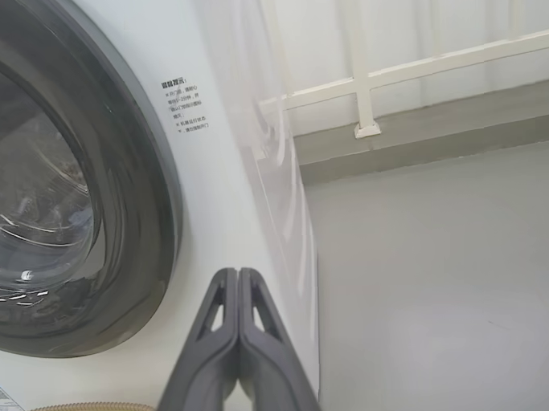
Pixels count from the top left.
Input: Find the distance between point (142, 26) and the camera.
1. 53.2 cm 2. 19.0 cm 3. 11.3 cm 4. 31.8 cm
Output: 4.
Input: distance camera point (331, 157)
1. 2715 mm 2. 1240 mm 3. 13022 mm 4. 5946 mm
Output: 2.
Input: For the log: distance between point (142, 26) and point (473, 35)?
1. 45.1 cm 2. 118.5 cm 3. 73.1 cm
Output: 2.
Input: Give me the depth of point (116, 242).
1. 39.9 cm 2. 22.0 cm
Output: 1.
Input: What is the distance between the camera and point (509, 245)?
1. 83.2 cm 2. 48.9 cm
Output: 1.
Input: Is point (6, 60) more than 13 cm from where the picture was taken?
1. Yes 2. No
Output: 1.
